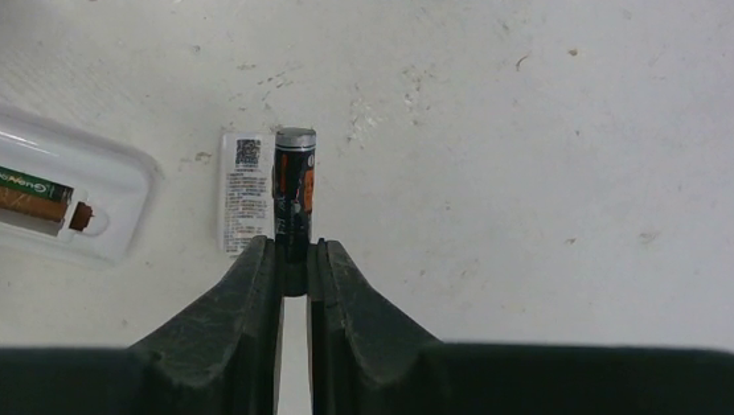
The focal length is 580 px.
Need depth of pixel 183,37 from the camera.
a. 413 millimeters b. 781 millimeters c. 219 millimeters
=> c.
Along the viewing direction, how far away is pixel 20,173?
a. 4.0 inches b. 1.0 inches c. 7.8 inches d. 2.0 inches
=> c.
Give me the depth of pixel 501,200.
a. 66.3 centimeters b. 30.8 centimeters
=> b.
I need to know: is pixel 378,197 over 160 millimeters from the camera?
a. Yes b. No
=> a.
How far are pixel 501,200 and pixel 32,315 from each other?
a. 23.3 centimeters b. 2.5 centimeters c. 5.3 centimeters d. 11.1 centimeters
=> a.
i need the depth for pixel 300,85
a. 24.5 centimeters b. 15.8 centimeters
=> a.
